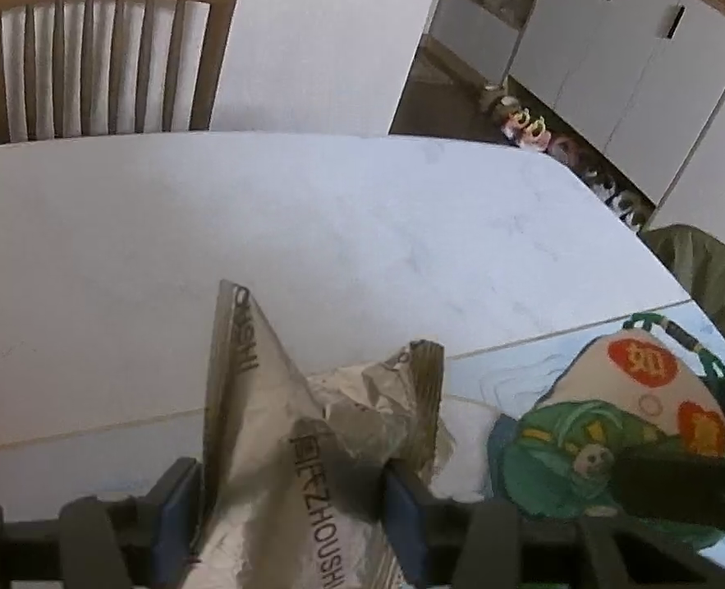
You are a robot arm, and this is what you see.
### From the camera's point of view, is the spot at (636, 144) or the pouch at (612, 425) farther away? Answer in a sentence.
Comparing how far the pouch at (612, 425) and the spot at (636, 144) are from the camera, the farther is the spot at (636, 144).

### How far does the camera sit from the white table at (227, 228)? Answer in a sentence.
In camera coordinates, the white table at (227, 228) has a depth of 0.47 meters.

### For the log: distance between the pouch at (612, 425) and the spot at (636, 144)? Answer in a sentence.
The distance of the pouch at (612, 425) from the spot at (636, 144) is about 2.32 meters.

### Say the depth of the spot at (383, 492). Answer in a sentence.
Measured from the camera, the spot at (383, 492) is 0.14 meters away.

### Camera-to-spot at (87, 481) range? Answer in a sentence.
The spot at (87, 481) appears at a camera distance of 0.29 meters.

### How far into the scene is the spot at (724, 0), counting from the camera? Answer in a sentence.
The range from the camera to the spot at (724, 0) is 1.83 meters.

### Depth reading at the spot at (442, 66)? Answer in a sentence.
Measured from the camera, the spot at (442, 66) is 2.91 meters away.

